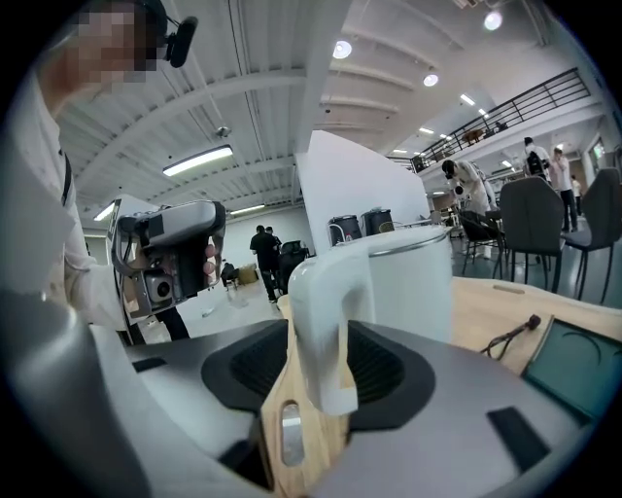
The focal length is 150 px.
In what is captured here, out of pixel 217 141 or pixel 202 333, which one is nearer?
pixel 217 141

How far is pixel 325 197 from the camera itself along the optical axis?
2744mm

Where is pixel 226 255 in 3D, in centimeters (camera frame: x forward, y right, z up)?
(437.7, -282.4, -21.9)

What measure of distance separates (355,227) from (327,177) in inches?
44.87

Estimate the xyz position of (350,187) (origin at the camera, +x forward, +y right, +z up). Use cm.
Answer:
(292.9, 77.3, 129.7)

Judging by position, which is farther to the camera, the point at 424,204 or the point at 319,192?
the point at 424,204

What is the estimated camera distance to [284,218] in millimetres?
4751

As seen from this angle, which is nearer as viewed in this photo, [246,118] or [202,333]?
[246,118]

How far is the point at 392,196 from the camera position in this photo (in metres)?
3.281

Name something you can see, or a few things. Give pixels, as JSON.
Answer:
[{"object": "handle", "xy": [326, 322]}]

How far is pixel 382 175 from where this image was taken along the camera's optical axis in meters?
3.220

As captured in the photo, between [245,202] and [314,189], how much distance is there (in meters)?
2.519

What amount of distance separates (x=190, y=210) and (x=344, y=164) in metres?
3.412

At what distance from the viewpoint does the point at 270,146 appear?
2.279m

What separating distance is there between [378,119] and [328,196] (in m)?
5.765

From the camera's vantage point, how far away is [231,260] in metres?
4.415

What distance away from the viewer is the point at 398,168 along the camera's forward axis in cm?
344.4

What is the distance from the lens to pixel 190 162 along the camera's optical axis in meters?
1.540
